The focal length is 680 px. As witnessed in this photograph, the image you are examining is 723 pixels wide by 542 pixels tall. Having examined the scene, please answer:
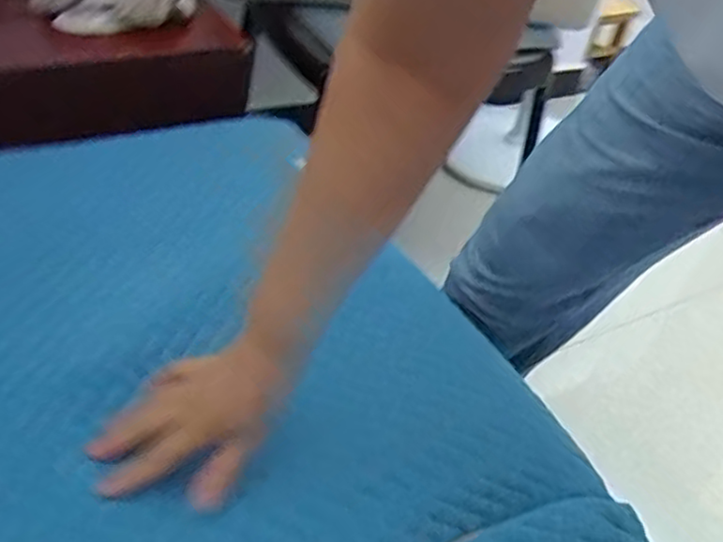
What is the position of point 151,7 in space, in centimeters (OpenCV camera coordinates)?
(-28.0, -35.1, 88.8)

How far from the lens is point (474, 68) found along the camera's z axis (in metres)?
0.35

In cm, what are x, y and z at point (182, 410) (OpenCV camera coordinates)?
(-12.8, 9.9, 49.3)

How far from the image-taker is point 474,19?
1.086 feet

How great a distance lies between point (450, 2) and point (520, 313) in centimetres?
45.5

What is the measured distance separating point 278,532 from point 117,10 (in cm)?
72.7

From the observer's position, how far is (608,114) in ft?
1.96

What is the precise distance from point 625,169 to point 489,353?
0.22 metres

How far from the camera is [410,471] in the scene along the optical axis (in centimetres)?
54.3

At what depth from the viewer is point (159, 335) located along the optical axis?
0.60m

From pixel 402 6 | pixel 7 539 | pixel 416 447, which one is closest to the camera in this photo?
pixel 402 6

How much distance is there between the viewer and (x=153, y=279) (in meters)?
0.68

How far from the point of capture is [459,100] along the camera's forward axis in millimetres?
367

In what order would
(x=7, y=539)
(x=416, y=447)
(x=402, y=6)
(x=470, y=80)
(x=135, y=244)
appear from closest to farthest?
1. (x=402, y=6)
2. (x=470, y=80)
3. (x=7, y=539)
4. (x=416, y=447)
5. (x=135, y=244)

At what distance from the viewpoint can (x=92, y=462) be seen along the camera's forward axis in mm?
500

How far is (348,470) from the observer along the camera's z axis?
52.5 cm

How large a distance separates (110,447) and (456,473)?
26.6cm

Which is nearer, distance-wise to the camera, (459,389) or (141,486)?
(141,486)

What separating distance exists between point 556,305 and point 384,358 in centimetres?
21.2

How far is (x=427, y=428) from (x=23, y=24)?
33.31 inches

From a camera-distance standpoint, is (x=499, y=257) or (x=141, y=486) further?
(x=499, y=257)

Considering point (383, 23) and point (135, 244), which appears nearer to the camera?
point (383, 23)

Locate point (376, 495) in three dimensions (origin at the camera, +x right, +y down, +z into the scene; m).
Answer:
(0.011, 0.167, 0.518)
